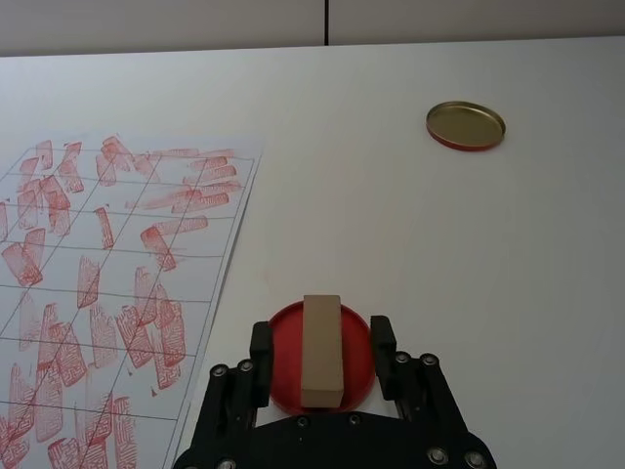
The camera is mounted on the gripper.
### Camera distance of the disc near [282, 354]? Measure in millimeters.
That's 185 mm.

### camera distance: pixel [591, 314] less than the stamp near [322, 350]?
Nope.

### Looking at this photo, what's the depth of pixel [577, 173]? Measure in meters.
Maybe 0.31 m.

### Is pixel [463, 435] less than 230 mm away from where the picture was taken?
Yep.

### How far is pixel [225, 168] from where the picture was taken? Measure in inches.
Approximately 12 in.

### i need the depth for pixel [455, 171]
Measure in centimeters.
The camera is 31 cm from pixel [455, 171].

